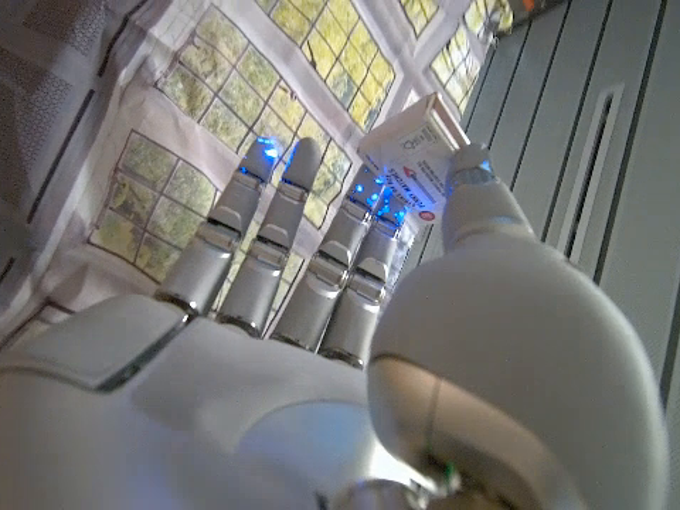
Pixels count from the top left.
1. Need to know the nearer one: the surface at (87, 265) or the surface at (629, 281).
The surface at (87, 265)
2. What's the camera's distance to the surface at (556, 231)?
About 1.27 metres
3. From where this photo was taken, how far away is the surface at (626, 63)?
About 1.37 metres
